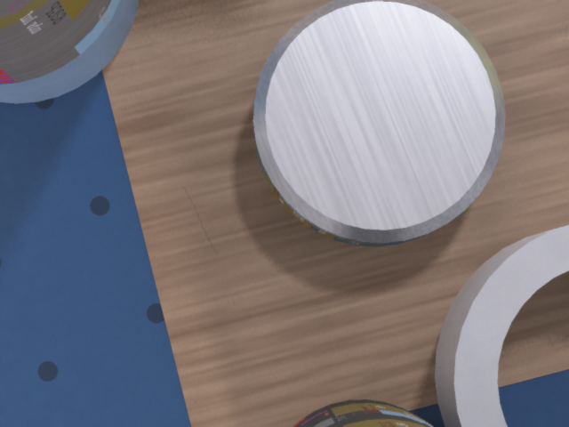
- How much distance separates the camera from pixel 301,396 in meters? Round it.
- 0.47 m
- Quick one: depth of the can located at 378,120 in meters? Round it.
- 0.45 m
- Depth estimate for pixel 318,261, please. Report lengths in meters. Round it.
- 0.48 m
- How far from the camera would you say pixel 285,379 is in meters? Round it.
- 0.47 m
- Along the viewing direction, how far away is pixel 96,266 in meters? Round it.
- 0.48 m
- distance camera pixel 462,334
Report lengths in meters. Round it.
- 0.43 m
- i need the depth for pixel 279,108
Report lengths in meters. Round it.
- 0.44 m
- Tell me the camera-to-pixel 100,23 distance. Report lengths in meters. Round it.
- 0.43 m
